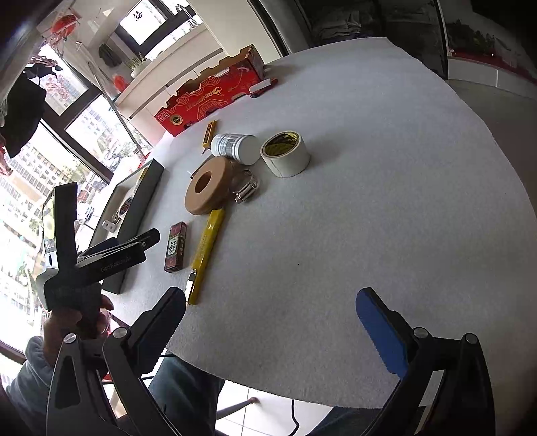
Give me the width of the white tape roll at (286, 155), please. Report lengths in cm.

4.4 centimetres

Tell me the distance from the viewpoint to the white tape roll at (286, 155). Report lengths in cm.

19.5 centimetres

